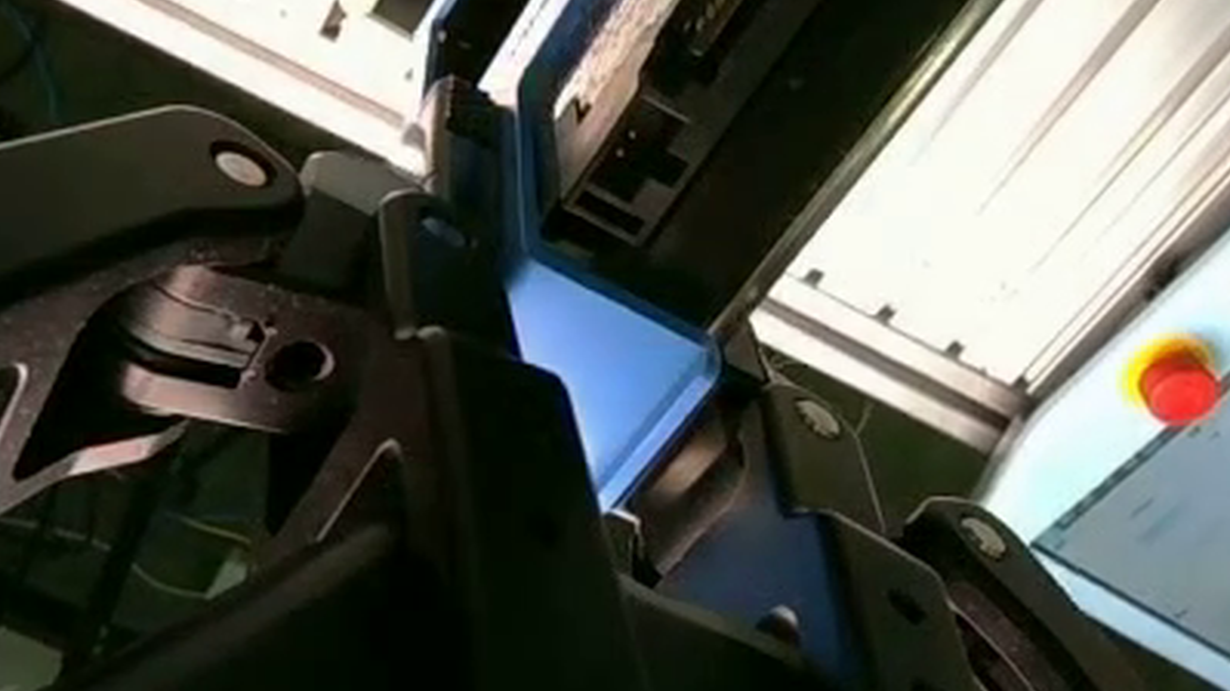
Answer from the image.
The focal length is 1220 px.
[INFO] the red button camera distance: 50.8 cm.
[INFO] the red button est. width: 3.2 cm.
